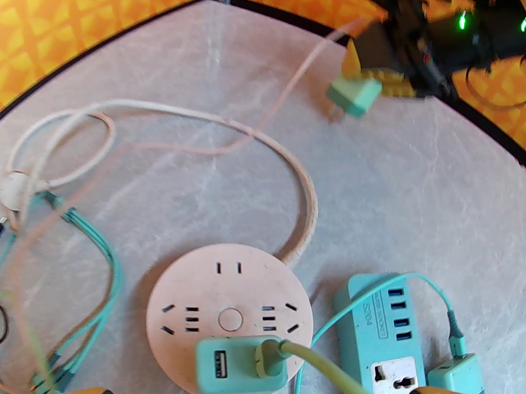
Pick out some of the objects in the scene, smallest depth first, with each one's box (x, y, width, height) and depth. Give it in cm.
pink cable: [7, 18, 363, 370]; 22.4 cm
white power cord: [7, 99, 311, 168]; 22.7 cm

